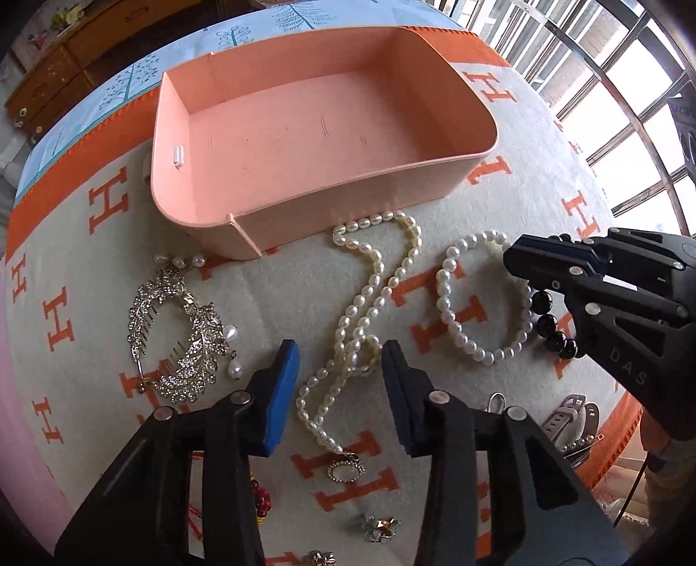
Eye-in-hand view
The silver hair comb at pixel (183, 340) vs the point at (460, 413): is the first one farther from the camera?
Yes.
Camera-wise, the point at (310, 204) or the point at (530, 406), which is closer?
It looks like the point at (310, 204) is nearer.
Looking at this photo, what's the depth of the empty pink tray at pixel (348, 205)? (Unit: cm)
It's 11.9 cm away.
In this picture, how far from the camera is the point at (125, 238)? (Unit: cm)
About 13.4 cm.
How far does the point at (480, 308) lie from the point of view of this shot? (Unit: cm)
The depth is 13.9 cm.
Please verify whether the lens is less than 9 cm from the point at (145, 176).
No.
Guess how far the point at (455, 78) is from the lens. (Unit: cm)
The camera is 12.3 cm from the point at (455, 78).
How far would I have to move to get from the empty pink tray at pixel (348, 205) to the point at (480, 308) in a straight line? (Unit: cm)
approx 9.5 cm
